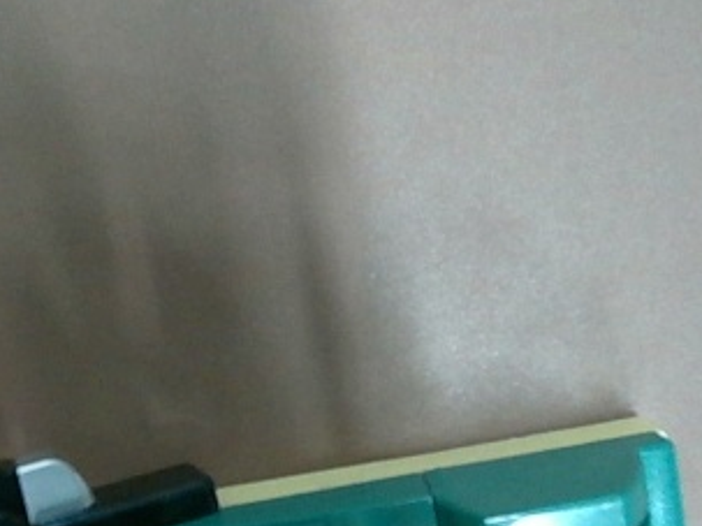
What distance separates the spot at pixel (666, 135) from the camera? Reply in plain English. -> In this image, the depth of the spot at pixel (666, 135) is roughly 8 in.
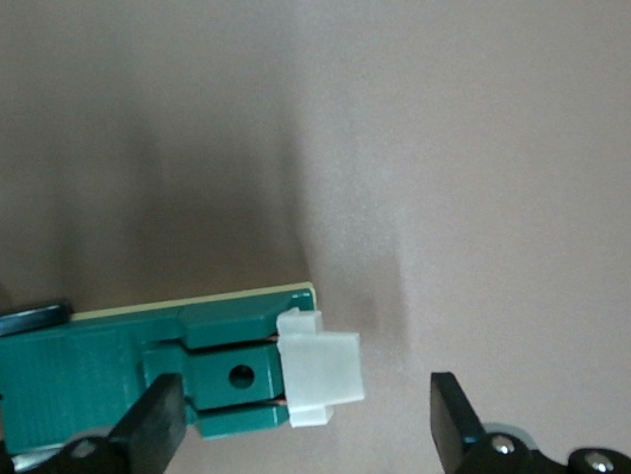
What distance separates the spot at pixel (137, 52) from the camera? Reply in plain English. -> In this image, the depth of the spot at pixel (137, 52) is roughly 8 in.
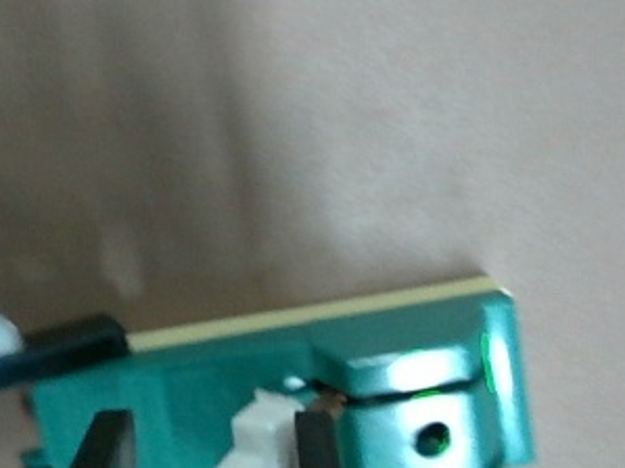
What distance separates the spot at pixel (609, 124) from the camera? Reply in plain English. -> In this image, the depth of the spot at pixel (609, 124) is roughly 9 in.
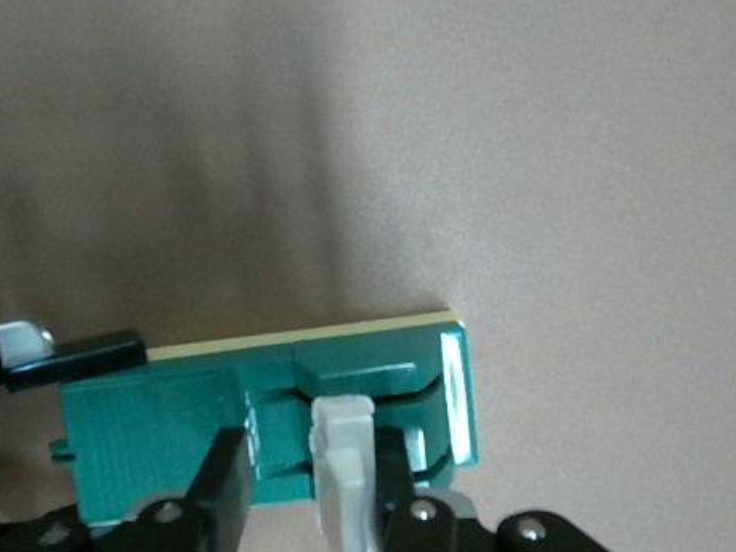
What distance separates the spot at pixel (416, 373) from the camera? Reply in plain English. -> In this image, the depth of the spot at pixel (416, 373) is roughly 6 in.
